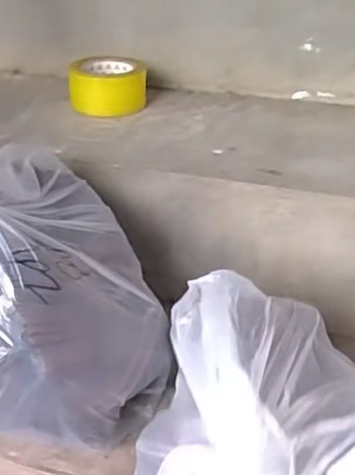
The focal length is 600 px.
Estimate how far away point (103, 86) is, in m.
0.838
